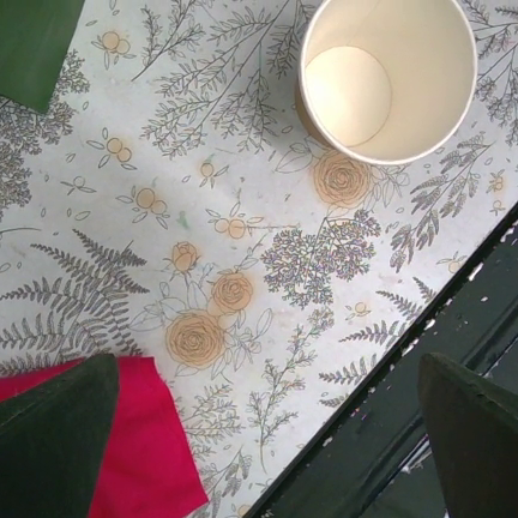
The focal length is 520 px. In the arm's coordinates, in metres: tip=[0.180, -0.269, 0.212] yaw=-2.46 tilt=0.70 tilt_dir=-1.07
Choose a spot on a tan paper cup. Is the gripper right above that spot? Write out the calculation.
Tan paper cup: pixel (390, 48)
Spot straight below the gripper: (230, 267)
Error right in the picture ~ 0.092 m
Error up in the picture ~ 0.131 m
Picture right, in the arm's axes = (cos(yaw), sin(yaw)) = (cos(-2.46), sin(-2.46)) = (-0.777, -0.630)
Picture up, in the arm's axes = (-sin(yaw), cos(yaw)) = (0.630, -0.777)
Move = error right * picture right + error up * picture up = 0.092 * (-0.777, -0.630) + 0.131 * (0.630, -0.777) = (0.011, -0.160) m
New position = tip + move = (0.180, -0.269) + (0.011, -0.160) = (0.191, -0.429) m
Length of the move = sqrt(0.011**2 + (-0.160)**2) = 0.160 m
Lined up (within 0.02 m)? 0.160 >= 0.02, so no
